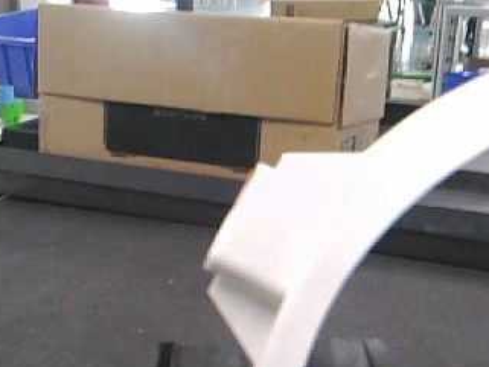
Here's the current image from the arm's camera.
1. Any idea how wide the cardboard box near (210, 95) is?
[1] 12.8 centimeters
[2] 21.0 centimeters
2
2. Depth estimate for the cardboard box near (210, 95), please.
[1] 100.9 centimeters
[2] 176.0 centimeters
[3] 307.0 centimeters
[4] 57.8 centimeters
1
